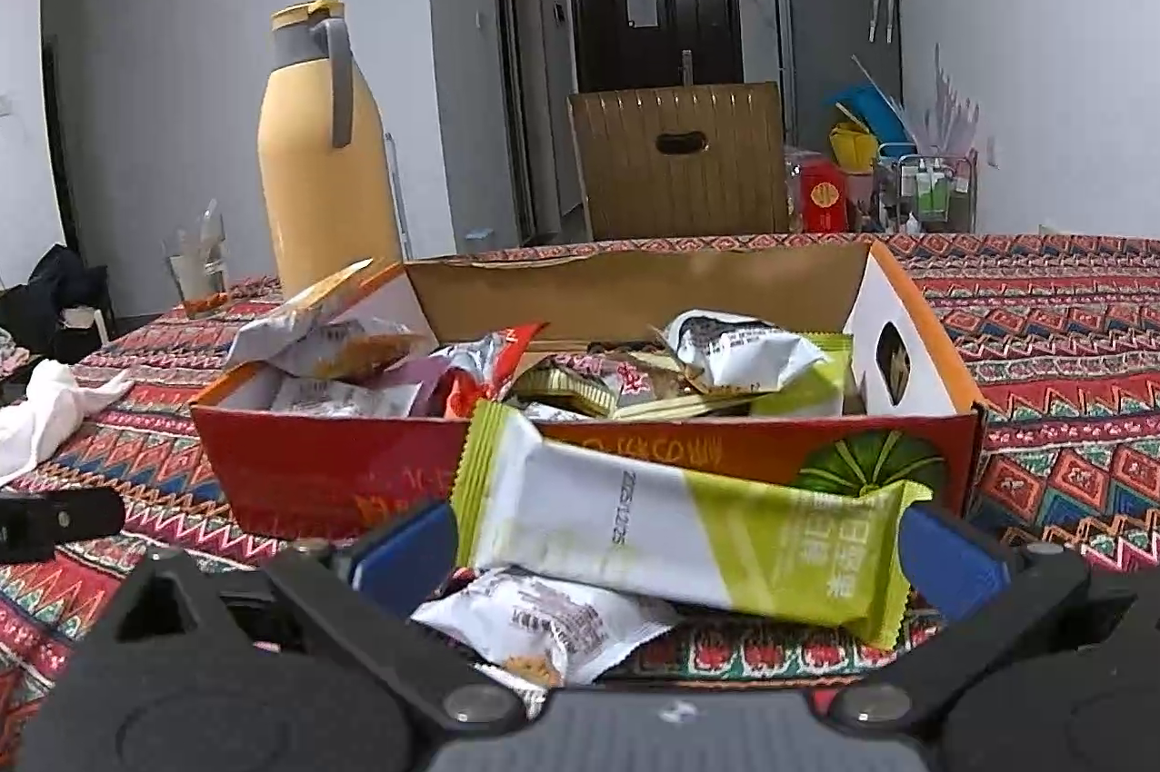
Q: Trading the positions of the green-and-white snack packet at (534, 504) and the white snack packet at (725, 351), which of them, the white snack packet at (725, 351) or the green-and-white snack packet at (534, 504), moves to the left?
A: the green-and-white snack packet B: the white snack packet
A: B
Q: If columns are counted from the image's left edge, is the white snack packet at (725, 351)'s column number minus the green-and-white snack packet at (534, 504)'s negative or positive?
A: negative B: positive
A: B
